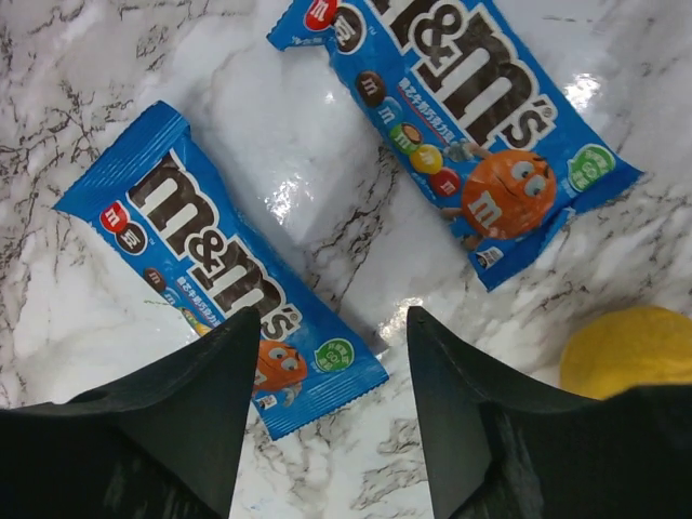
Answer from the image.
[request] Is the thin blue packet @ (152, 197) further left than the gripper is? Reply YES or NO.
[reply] YES
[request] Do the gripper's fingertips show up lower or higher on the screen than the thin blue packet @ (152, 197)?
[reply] lower
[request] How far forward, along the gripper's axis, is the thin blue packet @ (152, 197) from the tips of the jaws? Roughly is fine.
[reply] 4 cm
